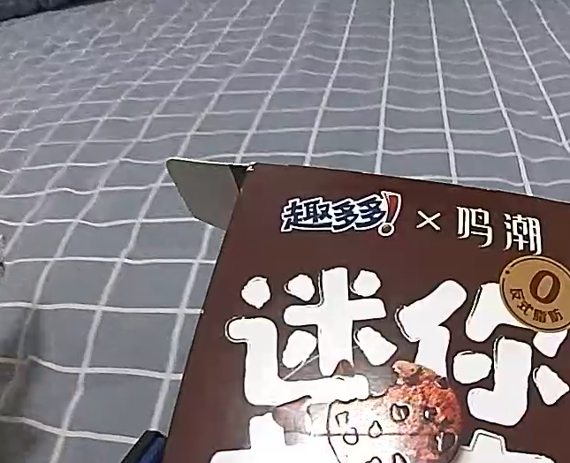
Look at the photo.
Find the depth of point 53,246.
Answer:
It's 13.9 in away.
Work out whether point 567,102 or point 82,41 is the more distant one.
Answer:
That would be point 82,41.
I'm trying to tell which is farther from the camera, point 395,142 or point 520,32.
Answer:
Point 520,32, it's more distant.
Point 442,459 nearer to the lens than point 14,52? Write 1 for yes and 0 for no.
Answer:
1
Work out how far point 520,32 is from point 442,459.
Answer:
Close to 24.4 in.
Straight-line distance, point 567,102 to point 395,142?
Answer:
Roughly 7.5 in.
